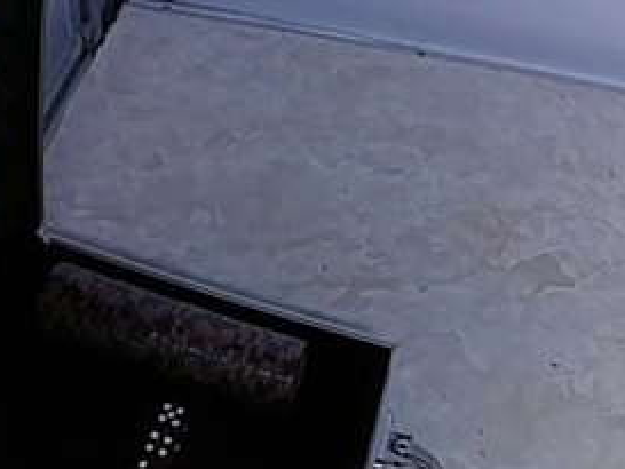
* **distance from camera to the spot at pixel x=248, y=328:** 15.8 in
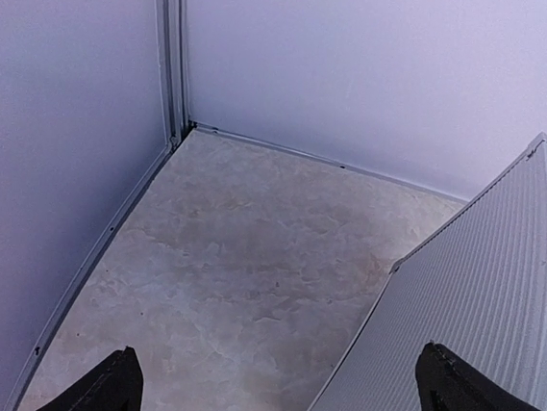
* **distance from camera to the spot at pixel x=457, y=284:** 7.0 in
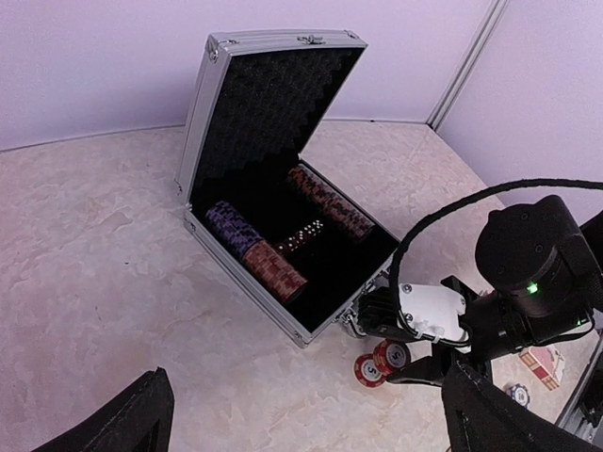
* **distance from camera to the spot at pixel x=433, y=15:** 23.2 in
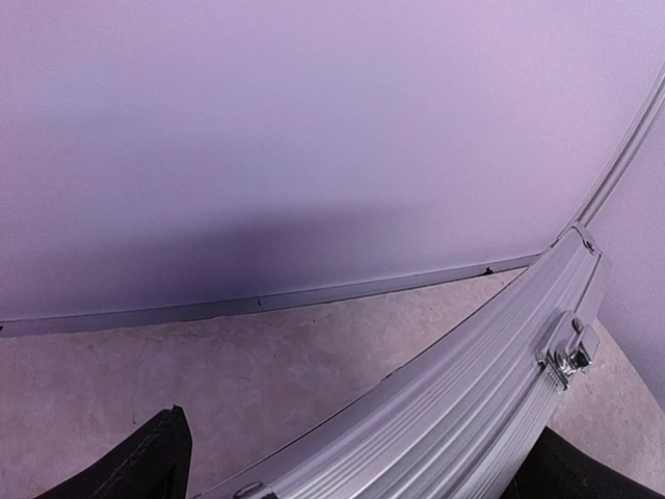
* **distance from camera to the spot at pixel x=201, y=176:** 10.4 in
